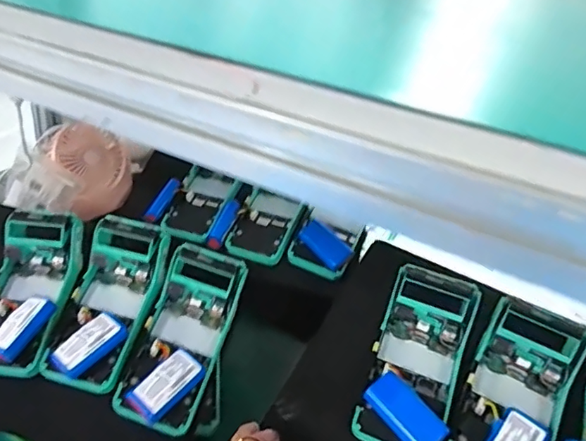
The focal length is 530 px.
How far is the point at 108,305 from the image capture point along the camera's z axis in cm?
53.9

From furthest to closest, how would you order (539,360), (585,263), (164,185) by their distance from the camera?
(164,185) → (539,360) → (585,263)

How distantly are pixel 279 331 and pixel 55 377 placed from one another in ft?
1.253

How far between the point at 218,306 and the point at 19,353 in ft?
0.636

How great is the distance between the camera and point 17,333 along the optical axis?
471 mm

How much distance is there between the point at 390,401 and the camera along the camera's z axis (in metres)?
0.484

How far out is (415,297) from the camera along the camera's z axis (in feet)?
1.786

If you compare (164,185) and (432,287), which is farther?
(164,185)

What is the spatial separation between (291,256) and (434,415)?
10.34 inches

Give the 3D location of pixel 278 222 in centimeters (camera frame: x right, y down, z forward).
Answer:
(-2.3, 0.3, 72.2)

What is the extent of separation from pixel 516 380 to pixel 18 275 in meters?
0.515

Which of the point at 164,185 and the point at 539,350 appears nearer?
the point at 539,350

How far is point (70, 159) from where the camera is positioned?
75.4cm

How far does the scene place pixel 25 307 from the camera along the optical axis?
0.486 metres

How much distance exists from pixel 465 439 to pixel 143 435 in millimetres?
416

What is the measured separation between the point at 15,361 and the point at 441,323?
16.00 inches

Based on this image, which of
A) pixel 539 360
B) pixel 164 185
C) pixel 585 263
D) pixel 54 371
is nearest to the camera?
pixel 585 263

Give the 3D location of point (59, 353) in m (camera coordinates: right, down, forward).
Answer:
(-0.218, 0.123, 0.467)

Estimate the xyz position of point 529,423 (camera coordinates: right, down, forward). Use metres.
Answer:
(0.192, 0.169, 0.475)

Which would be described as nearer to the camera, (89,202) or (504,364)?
(504,364)

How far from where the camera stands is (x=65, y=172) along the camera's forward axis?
0.675 meters

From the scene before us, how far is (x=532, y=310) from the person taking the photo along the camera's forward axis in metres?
0.519

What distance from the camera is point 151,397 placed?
45.3 centimetres
